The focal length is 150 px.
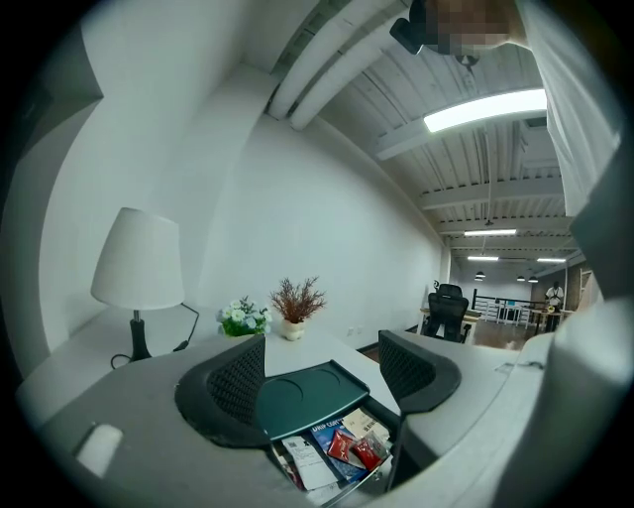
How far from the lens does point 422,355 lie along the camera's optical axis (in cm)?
6.2

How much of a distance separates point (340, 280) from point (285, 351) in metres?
1.101

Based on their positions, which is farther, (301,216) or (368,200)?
(368,200)

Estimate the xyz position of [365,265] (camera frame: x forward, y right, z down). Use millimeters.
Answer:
(1741, 555, 127)

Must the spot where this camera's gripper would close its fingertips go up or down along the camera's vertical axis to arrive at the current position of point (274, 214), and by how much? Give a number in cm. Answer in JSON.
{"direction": "up", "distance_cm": 36.8}

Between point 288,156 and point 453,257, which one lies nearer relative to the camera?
point 288,156

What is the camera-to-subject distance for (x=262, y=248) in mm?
1082

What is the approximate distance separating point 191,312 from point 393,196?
262.6 cm

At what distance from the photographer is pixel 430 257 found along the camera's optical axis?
322.2 cm

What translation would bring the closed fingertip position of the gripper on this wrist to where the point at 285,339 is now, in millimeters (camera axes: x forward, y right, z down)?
(467, -147, 307)

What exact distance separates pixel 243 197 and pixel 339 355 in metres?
1.125

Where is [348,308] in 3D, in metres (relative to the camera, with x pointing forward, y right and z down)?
(1.611, 0.332, 0.599)

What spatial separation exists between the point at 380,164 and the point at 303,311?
2.060 m

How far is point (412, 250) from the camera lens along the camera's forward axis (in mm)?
2543

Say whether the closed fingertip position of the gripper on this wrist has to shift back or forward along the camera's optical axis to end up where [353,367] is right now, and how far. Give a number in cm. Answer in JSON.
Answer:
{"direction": "forward", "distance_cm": 33.6}

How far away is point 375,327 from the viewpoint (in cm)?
196.2

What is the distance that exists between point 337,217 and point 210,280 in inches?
48.29

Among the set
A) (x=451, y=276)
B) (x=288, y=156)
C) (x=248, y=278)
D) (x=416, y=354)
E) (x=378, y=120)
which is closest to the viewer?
(x=416, y=354)

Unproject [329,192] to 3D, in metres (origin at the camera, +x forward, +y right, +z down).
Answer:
(1.412, 0.106, -0.612)

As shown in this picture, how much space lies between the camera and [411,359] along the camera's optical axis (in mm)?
68

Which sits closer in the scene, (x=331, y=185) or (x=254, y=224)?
(x=254, y=224)

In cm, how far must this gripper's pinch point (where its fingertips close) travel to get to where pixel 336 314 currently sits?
152.4

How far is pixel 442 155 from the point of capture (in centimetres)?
153.4

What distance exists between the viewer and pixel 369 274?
5.924 ft

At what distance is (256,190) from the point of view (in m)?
1.032

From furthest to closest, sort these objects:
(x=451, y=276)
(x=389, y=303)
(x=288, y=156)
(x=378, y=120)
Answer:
1. (x=451, y=276)
2. (x=389, y=303)
3. (x=378, y=120)
4. (x=288, y=156)

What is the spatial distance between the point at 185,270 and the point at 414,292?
136.44 inches
